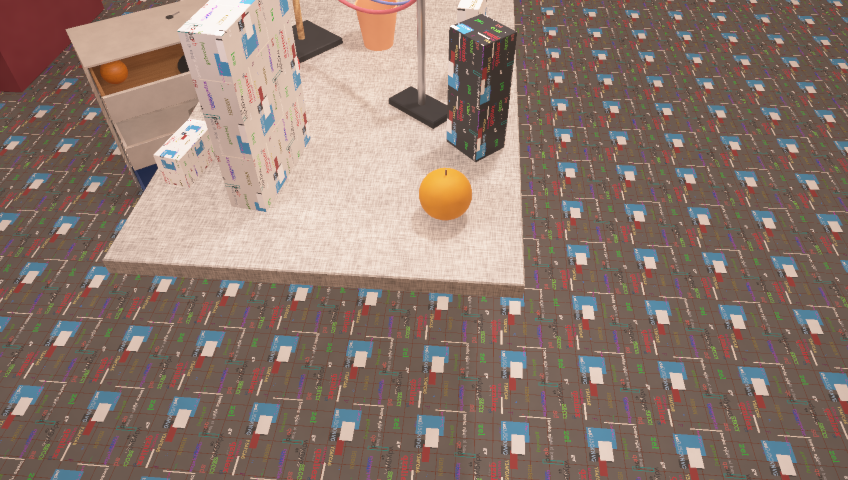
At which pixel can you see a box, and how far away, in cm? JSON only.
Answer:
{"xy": [185, 154], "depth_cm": 94.2}

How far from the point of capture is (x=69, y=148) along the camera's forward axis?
2315 mm

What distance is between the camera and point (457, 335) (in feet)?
5.613

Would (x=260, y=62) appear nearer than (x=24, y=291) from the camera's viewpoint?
Yes

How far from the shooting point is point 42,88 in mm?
2607

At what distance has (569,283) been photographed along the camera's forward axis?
1.841 metres

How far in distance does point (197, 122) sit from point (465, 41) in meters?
0.451

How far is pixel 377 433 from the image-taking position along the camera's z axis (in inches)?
59.40

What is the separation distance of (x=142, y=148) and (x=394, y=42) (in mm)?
1005

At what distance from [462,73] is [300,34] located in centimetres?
48.9

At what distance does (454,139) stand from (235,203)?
36.8 cm

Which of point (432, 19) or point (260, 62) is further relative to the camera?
point (432, 19)

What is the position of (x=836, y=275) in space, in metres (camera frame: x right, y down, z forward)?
(1.245, 0.107, 1.858)

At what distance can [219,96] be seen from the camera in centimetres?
79.2

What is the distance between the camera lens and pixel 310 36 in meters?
1.282

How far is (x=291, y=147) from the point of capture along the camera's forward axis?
983 millimetres

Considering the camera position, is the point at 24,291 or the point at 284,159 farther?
the point at 24,291

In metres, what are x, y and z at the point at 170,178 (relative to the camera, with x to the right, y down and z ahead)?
(-0.398, -0.097, 0.967)
